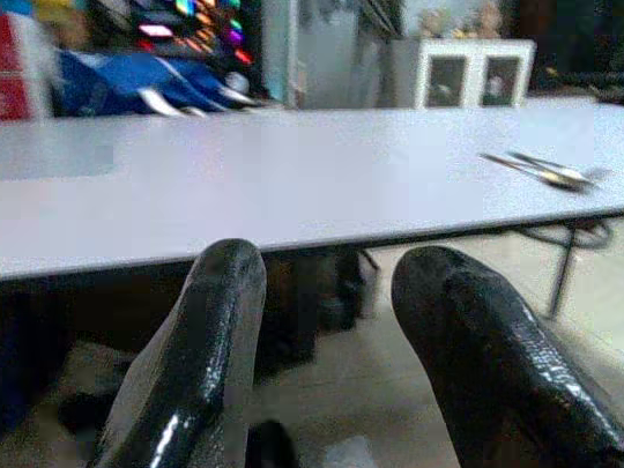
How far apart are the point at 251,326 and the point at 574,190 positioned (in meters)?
0.63

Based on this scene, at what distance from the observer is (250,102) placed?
1.12 m

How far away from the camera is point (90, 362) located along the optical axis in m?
0.89

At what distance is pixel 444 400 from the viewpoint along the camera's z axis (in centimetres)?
8.1

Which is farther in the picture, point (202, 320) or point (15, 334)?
point (15, 334)

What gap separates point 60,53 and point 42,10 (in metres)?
0.09

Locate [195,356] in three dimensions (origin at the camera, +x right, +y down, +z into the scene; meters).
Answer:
(-0.016, 0.017, 0.063)

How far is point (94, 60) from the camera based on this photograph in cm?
96.4

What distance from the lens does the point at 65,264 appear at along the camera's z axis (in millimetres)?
362

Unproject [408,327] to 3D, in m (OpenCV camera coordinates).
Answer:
(0.020, 0.019, 0.098)

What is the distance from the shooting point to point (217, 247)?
0.318 ft

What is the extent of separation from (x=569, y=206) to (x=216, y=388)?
581mm

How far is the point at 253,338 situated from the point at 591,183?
673 mm

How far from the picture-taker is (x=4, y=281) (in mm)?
339

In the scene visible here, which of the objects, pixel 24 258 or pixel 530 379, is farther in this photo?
pixel 24 258

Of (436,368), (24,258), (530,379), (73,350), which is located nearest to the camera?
(530,379)

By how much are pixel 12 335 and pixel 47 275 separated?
1.956ft

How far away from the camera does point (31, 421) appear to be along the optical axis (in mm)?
795

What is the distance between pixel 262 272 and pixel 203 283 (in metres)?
0.02

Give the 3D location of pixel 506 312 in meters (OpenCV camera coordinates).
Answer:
(0.029, 0.012, 0.071)

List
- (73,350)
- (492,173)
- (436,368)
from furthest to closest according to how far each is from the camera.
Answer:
(73,350), (492,173), (436,368)

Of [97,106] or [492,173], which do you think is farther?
[97,106]

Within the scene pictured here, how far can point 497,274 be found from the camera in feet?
0.27
